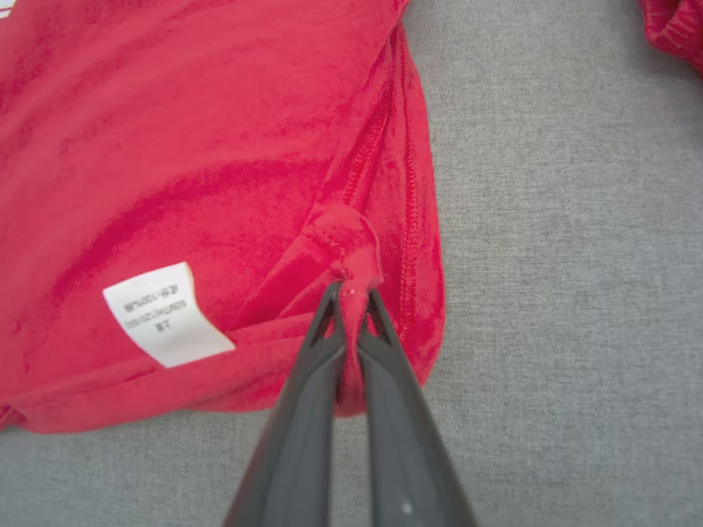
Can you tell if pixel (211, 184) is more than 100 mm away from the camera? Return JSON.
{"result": true}

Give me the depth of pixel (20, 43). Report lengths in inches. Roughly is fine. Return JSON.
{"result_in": 8}

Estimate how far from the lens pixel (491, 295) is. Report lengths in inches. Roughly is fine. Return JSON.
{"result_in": 6}

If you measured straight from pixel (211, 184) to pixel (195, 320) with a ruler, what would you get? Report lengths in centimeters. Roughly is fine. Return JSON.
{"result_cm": 7}

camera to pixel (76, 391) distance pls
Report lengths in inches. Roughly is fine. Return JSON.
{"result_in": 6}

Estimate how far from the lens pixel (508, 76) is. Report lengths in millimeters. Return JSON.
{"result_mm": 179}

